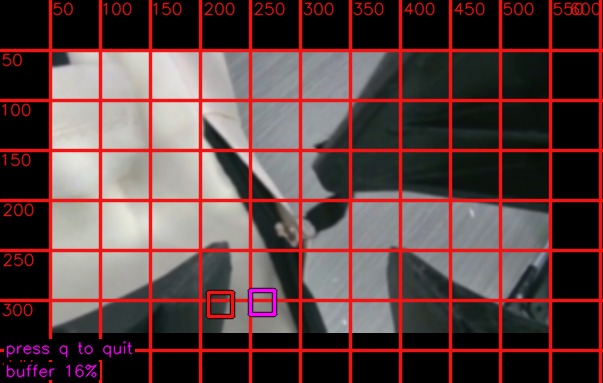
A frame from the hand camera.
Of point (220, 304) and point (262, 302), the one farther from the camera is point (262, 302).
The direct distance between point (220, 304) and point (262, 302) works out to 3.4cm.
